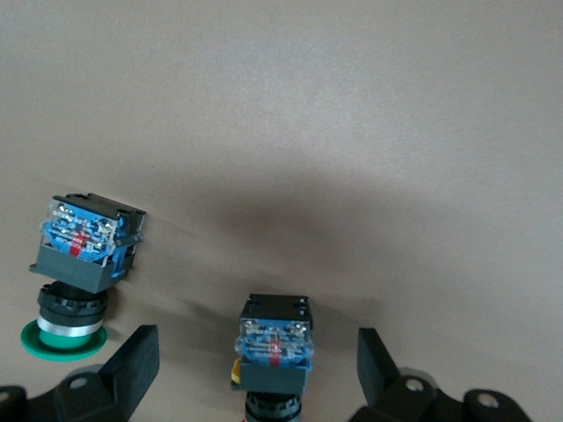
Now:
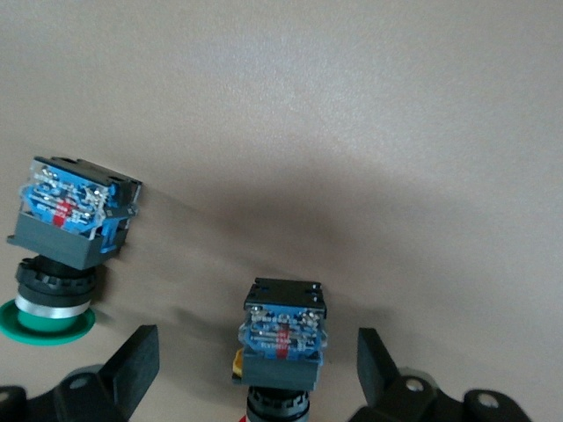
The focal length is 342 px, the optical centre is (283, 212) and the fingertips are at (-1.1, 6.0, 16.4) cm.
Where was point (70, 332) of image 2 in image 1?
[86, 348]
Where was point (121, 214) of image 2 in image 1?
[129, 241]
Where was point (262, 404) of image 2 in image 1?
[258, 408]
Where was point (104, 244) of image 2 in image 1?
[114, 269]
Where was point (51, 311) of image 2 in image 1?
[69, 330]
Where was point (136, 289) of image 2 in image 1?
[143, 307]
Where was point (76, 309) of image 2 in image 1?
[91, 328]
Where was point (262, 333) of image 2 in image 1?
[256, 344]
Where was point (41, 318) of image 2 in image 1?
[61, 337]
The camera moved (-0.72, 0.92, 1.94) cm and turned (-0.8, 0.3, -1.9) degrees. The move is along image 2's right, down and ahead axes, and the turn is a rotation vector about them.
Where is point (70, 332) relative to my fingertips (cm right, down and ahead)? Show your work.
Same point in image 1: (86, 348)
Lens distortion: small
With the camera's turn undone = (86, 348) rotated by (0.8, -0.3, 1.9) degrees = (80, 336)
Shift in x = 80 - 70 = 10 px
Pixels from centre = 80 - 283 = -203 px
Depth = (focal length * move right - pixels from centre * move ahead) / shift = (342 * (-0.72) - (-203) * 1.94) / 10 = (-246.24 - (-393.82)) / 10 = 147.58 / 10 = 14.8 cm
Right of the camera = (x - centre x) * depth / focal length = (70 - 283) * 14.8 / 342 = -9.2 cm
Down from the camera = (y - centre y) * depth / focal length = (332 - 212) * 14.8 / 342 = 5.2 cm
From the fingertips = (right, down, depth) - fingertips = (-9.2, 5.2, 14.8) - (-1.1, 6.0, 16.4) = (-8.1, -0.8, -1.6) cm
Would closing now pinch that exact spot? no
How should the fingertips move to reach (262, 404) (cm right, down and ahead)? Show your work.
Same point in image 1: (258, 408)
Lens distortion: small
With the camera's turn undone = (258, 408) rotated by (0.8, -0.3, 1.9) degrees = (250, 401)
Shift in x = 250 - 262 = -12 px
Pixels from centre = 250 - 283 = -33 px
Depth = (focal length * move right - pixels from centre * move ahead) / shift = (342 * (-0.72) - (-33) * 1.94) / (-12) = (-246.24 - (-64.02)) / (-12) = -182.22 / (-12) = 15.2 cm
Right of the camera: about -0.9 cm
Down from the camera: about 8.7 cm
From the fingertips = (right, down, depth) - fingertips = (-0.9, 8.7, 15.2) - (-1.1, 6.0, 16.4) = (0.2, 2.7, -1.2) cm
Would closing now pinch that exact spot? no
